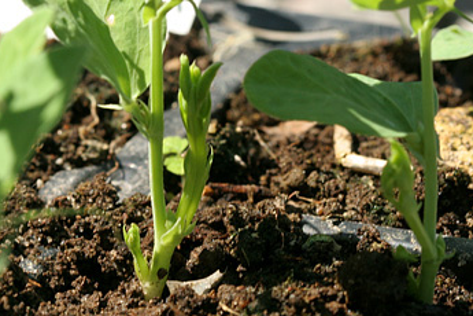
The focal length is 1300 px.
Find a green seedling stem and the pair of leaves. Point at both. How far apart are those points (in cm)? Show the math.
Green seedling stem: pixel (431, 161), depth ≈ 29.2 cm
Pair of leaves: pixel (332, 95), depth ≈ 28.3 cm
Offset in the image plane ≈ 2.7 cm
Depth offset = 29.2 − 28.3 = 0.9 cm
Distance = √(offset in the image plane² + depth offset²) = √(2.7² + 0.9²) = 2.8 cm
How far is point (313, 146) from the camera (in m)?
0.434
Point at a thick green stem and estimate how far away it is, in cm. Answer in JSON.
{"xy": [156, 164], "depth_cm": 31.0}
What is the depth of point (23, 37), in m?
0.244
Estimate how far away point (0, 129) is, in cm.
23.5
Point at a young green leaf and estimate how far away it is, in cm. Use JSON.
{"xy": [21, 103], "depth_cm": 23.4}
